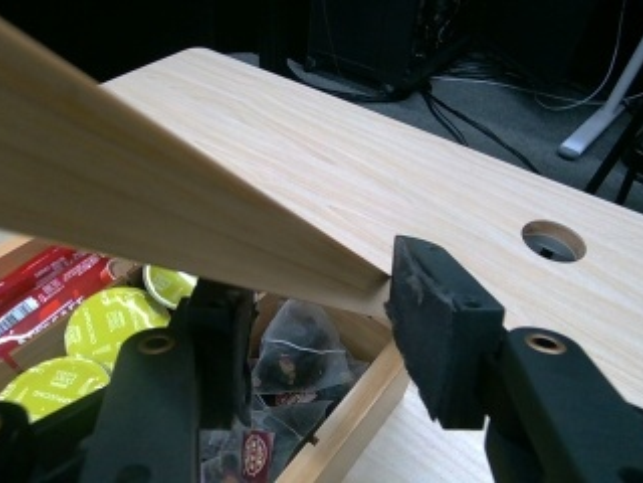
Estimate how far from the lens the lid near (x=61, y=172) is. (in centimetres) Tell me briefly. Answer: About 4.0 centimeters.
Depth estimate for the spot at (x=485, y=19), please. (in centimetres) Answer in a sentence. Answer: It's 191.7 centimeters away.
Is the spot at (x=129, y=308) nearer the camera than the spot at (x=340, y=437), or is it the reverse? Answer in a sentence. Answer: That would be the spot at (x=340, y=437).
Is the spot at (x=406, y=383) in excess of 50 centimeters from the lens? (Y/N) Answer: N
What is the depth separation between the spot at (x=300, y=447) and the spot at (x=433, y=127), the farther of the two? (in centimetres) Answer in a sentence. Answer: It's 150.5 centimeters deeper.
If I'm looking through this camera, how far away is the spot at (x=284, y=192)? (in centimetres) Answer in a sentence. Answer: The spot at (x=284, y=192) sits about 41.1 centimeters away.
